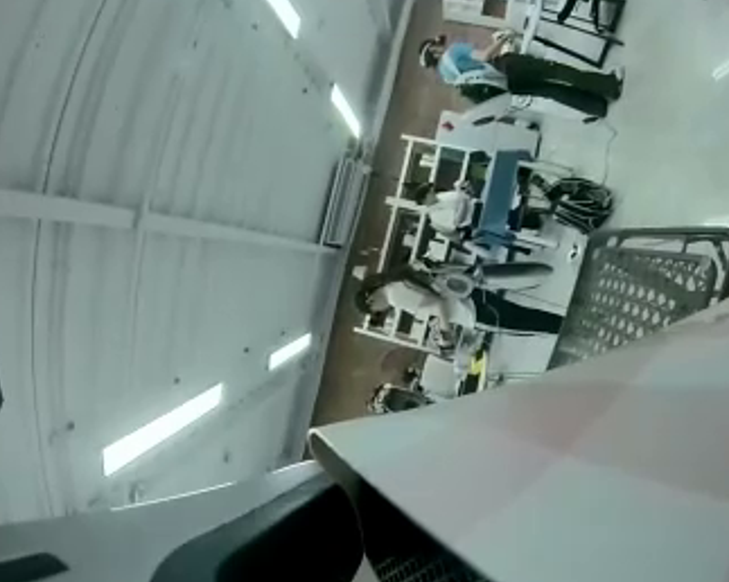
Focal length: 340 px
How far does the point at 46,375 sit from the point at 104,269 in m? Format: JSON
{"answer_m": 0.64}
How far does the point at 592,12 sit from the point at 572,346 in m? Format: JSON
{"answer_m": 3.10}
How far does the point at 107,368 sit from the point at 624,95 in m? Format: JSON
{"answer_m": 3.73}
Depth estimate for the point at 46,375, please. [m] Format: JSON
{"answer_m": 1.35}
